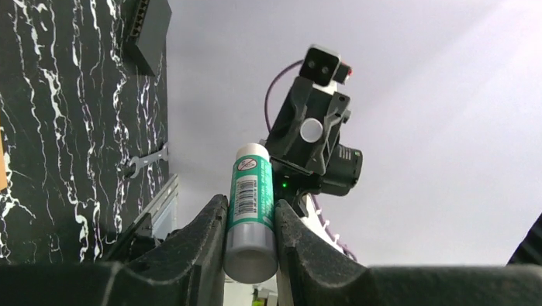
Prompt: Tell me how far into the scene pixel <81, 142> sits, measured from the camera.
Response: 47.3 cm

Prompt: Tell me which of pixel <460, 170> and pixel <81, 30> sits nearer to the lens.
Response: pixel <81, 30>

Prompt: how far is pixel <361, 79> from pixel <200, 62> in real life
Response: 38.6 cm

Prompt: Which is farther from the spot the photo was taken from, pixel <506, 80> or pixel <53, 201>?
Response: pixel <506, 80>

Prompt: What is the distance between the camera and pixel <361, 79>?
Response: 79.4 cm

Prompt: What's the depth to pixel <200, 62>?
Response: 81.0 cm

